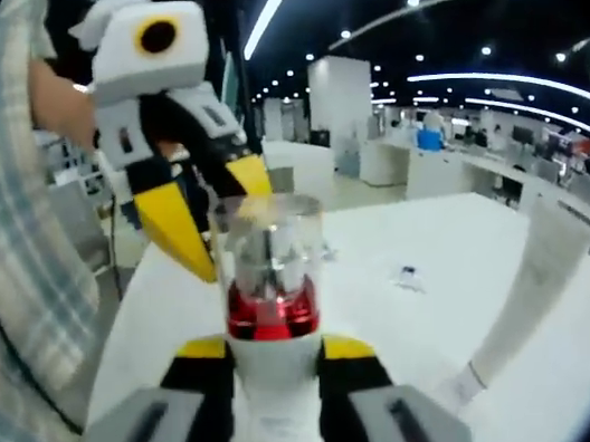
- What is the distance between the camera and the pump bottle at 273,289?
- 0.08 m
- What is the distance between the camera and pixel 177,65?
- 0.11 m
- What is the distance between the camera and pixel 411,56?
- 3.43 m
